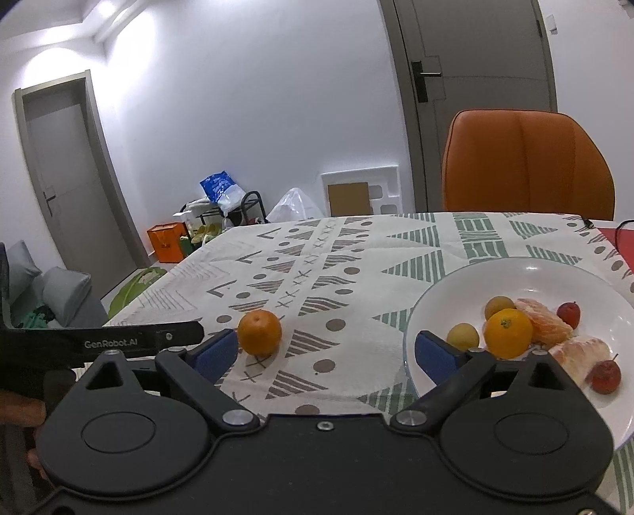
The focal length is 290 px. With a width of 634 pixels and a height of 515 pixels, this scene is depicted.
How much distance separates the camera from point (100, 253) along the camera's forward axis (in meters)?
2.12

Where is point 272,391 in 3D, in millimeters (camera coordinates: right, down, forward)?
(-43, 105, 221)

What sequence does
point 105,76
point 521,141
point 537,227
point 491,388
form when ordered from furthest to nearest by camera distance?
1. point 105,76
2. point 521,141
3. point 537,227
4. point 491,388

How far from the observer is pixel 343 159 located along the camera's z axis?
164.6 centimetres

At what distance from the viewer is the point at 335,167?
1.69 meters

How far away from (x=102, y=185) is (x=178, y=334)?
284.2 centimetres

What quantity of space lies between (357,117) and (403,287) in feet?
4.77

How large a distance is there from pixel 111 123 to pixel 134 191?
71.5 centimetres

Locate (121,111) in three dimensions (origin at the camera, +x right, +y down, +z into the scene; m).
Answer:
(-1.838, -1.352, 1.930)

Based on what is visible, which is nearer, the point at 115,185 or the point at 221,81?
the point at 221,81

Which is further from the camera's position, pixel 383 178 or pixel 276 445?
pixel 383 178

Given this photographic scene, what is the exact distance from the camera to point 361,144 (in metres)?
1.57

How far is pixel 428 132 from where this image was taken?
1.41 meters

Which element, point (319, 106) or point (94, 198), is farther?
point (94, 198)

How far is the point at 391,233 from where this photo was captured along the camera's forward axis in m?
0.42

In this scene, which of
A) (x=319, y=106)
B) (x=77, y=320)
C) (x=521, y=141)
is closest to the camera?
(x=521, y=141)

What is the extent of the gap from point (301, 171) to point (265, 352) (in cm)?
165.2

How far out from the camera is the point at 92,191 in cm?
200.5

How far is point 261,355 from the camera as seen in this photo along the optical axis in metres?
0.26

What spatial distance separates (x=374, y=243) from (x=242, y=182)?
175.3cm

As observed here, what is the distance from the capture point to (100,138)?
6.175 ft

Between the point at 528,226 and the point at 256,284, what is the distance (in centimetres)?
39.0

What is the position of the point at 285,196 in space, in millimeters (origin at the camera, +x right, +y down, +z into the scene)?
(-237, -384, 1708)
